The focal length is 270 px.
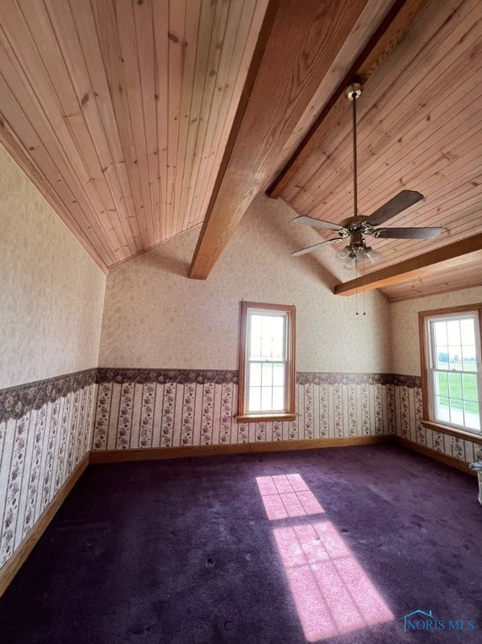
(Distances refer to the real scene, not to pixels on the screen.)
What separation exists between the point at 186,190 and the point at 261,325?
2.32m

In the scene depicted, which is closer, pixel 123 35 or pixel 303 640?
pixel 123 35

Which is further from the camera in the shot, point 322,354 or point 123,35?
point 322,354

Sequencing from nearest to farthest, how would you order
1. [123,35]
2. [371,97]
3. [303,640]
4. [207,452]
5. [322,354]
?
[123,35] → [303,640] → [371,97] → [207,452] → [322,354]

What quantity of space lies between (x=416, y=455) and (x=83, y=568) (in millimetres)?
4419

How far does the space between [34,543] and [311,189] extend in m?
4.85

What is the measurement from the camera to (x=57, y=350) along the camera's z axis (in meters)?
2.26

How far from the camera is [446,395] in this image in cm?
403

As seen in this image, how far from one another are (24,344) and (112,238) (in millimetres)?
1577

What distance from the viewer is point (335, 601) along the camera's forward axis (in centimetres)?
165

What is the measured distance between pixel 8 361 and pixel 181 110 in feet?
5.95

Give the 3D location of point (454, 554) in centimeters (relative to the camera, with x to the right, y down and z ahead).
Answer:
(164, 179, 206)

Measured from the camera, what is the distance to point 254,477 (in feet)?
10.5

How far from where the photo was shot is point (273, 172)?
13.0ft

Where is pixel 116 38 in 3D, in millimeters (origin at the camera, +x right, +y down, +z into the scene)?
(-518, -1183, 1113)

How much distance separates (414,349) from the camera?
4513 mm

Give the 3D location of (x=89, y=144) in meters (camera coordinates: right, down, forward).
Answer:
(-0.90, -1.05, 1.58)

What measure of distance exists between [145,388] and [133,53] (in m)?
3.34

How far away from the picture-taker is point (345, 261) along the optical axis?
251cm

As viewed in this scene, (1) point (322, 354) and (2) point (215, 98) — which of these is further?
(1) point (322, 354)

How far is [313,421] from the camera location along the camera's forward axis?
14.2 ft

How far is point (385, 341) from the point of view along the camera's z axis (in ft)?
16.0

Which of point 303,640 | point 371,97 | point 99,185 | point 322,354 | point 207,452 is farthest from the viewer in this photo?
point 322,354
